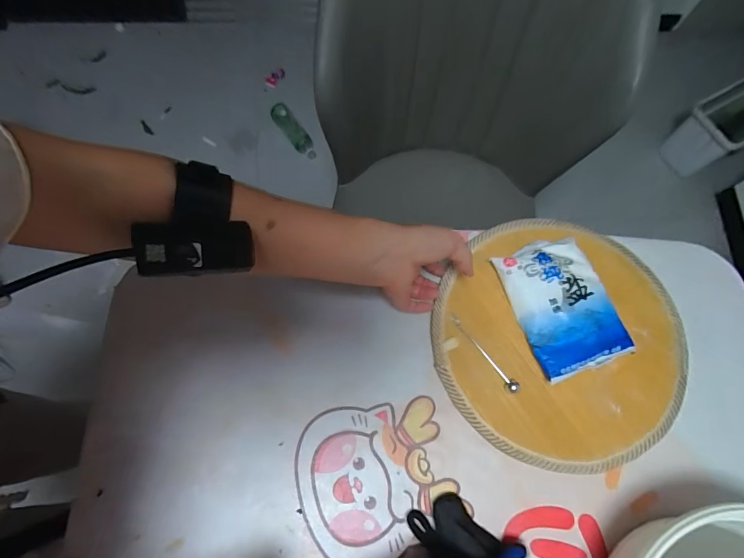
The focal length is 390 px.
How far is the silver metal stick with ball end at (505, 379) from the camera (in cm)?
43.2
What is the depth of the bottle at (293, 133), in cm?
126.8
